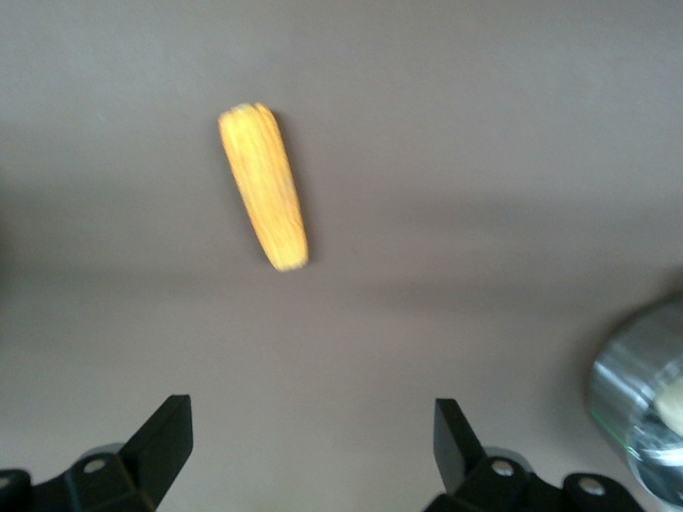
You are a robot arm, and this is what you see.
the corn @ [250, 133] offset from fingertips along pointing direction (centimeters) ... 21.5
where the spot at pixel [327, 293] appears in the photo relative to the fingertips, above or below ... above
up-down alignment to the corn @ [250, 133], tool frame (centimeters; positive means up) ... 14.4
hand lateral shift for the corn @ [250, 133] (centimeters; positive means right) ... -6.9
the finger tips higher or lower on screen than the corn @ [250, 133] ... lower
